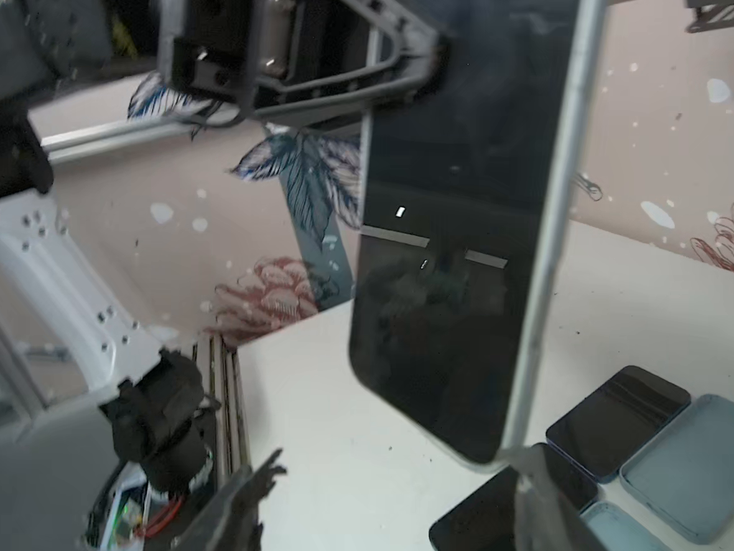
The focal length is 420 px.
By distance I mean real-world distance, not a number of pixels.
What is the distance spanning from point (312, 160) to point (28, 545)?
606mm

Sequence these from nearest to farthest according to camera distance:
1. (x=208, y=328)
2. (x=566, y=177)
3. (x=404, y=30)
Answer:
(x=566, y=177), (x=404, y=30), (x=208, y=328)

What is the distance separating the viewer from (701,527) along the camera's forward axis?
1.105 feet

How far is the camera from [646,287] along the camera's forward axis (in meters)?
0.606

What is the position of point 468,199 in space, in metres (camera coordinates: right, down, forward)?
(0.030, -0.021, 0.119)

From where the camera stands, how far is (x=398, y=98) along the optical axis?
13.2cm

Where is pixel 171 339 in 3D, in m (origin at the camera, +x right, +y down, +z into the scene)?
(-0.348, 0.103, 0.784)

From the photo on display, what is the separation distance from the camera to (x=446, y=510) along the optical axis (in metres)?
0.408

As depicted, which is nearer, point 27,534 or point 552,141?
point 552,141

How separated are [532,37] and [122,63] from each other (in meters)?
0.234

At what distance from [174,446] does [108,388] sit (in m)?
0.103

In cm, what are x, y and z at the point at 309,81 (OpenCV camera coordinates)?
(-2.0, -6.5, 14.6)

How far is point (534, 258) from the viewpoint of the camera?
0.348 ft

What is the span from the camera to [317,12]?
0.150m

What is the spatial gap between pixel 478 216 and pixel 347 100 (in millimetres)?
60

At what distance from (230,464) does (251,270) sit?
349mm

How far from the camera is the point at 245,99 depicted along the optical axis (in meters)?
0.164

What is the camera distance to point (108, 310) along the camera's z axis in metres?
0.415

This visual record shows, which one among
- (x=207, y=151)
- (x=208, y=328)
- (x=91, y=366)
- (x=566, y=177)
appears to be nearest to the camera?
(x=566, y=177)

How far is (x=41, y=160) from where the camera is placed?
38.5 cm

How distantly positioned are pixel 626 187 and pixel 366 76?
76.2 cm

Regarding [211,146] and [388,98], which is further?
[211,146]

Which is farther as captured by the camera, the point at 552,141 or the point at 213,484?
the point at 213,484
